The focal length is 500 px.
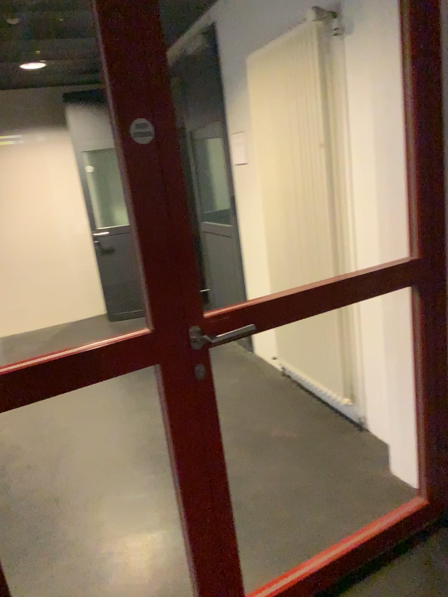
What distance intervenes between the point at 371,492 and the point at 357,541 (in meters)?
0.42

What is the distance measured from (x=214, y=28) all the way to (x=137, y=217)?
9.30 feet

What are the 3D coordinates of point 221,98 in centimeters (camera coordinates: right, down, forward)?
(-1, -139, 355)

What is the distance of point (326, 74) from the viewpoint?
2340 mm

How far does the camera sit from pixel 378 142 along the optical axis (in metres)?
1.98

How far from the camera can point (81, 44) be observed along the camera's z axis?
364cm

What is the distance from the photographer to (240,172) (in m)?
3.58

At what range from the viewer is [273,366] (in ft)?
12.0

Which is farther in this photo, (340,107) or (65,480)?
(65,480)

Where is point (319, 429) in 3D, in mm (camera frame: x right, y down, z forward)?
(545, 774, 2793)

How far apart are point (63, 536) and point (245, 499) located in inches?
32.8

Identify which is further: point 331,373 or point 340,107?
point 331,373

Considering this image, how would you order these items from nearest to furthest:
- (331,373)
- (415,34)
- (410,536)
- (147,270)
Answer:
(147,270) < (415,34) < (410,536) < (331,373)

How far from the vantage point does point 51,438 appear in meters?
3.10

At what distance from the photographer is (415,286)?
1765 millimetres

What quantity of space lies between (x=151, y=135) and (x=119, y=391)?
2826mm

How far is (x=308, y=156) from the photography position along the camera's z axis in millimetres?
2547

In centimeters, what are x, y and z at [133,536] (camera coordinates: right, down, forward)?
(-39, 106, 215)

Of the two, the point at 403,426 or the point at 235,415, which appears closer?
the point at 403,426

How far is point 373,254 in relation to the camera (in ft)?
7.05

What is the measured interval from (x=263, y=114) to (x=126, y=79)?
6.22ft

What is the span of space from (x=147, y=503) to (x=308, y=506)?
2.48ft

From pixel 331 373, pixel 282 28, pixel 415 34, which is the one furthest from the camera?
pixel 331 373
